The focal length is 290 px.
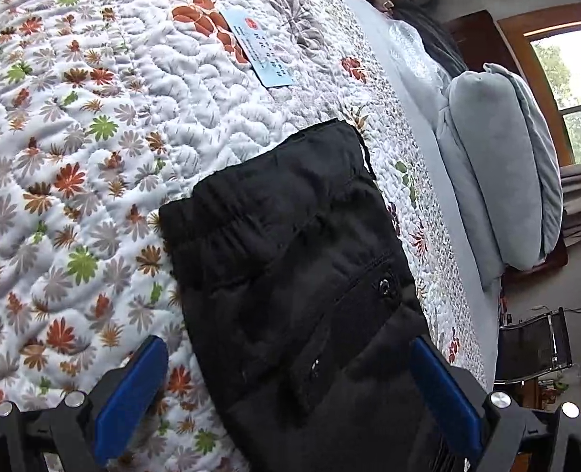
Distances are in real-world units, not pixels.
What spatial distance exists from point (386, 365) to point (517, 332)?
198.2cm

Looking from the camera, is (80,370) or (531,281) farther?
(531,281)

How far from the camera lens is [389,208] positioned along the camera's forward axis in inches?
16.54

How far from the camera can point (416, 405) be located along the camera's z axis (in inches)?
9.40

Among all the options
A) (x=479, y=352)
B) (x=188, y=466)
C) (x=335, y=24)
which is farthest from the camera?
(x=479, y=352)

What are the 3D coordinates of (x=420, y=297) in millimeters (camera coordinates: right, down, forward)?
(230, 105, 473)

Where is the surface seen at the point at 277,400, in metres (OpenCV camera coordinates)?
(-0.007, 0.083, 0.132)

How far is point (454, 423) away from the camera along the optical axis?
6.4 cm

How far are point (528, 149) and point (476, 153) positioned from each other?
0.218m

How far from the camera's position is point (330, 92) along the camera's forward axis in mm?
358

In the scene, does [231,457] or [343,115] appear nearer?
[231,457]

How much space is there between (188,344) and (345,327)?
0.095 meters

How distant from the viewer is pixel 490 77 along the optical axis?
0.679m

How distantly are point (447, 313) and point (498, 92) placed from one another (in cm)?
70.5

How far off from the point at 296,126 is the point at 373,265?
150mm

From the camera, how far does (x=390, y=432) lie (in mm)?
199

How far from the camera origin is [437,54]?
125.7 centimetres

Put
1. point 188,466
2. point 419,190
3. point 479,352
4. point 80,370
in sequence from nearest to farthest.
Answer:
point 80,370
point 188,466
point 419,190
point 479,352

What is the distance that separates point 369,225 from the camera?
0.210m

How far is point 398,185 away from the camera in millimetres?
489

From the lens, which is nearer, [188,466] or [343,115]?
[188,466]

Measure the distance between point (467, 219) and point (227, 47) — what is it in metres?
1.025

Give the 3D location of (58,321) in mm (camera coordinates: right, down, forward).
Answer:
(-104, 36, 97)
